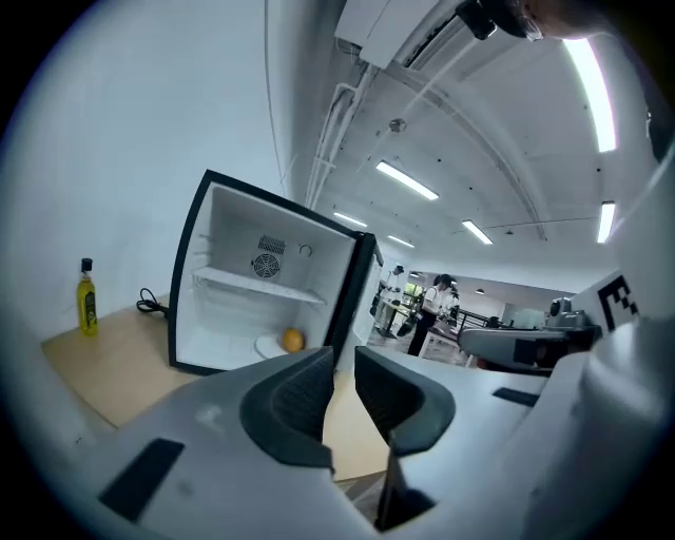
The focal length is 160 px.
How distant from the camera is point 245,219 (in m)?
0.427

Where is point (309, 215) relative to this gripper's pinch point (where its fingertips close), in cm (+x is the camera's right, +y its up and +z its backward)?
(-7.6, 17.2, -23.2)

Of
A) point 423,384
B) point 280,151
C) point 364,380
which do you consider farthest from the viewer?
point 280,151

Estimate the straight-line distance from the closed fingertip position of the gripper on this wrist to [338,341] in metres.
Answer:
0.316

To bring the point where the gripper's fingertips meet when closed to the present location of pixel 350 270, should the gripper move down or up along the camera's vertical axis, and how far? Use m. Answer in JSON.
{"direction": "up", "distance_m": 0.049}

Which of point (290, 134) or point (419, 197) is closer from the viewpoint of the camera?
point (290, 134)

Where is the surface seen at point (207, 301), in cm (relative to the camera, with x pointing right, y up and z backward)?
(-42.7, -10.4, -41.9)

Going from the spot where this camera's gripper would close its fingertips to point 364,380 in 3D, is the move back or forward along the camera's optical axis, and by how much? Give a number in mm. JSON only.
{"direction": "back", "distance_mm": 25}

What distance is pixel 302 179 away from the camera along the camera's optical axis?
3.082 metres

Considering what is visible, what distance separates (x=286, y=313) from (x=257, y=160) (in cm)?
123.3

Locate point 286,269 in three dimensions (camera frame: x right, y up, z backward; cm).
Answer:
(-18.2, -0.2, -52.2)

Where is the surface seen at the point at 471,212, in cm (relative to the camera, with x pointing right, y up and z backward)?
(316.2, 135.4, -306.0)

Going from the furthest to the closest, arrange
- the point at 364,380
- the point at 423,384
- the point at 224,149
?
the point at 224,149 > the point at 364,380 > the point at 423,384

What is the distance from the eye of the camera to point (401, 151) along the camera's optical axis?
232.7 centimetres

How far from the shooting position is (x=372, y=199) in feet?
14.186

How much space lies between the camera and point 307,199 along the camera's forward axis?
3638 mm

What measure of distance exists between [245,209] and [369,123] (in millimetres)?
2812

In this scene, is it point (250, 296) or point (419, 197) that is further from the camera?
point (419, 197)

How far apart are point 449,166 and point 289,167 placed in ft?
8.823

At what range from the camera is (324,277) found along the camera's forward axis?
1.554 ft

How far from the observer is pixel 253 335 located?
479 millimetres

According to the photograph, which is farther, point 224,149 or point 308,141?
point 308,141

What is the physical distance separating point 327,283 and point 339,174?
4.005 meters

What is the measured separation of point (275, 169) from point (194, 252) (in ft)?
5.648

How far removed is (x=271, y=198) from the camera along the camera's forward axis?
297 millimetres

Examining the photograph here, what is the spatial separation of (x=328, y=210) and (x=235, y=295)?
15.656 feet

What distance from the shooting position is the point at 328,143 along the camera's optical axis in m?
1.831
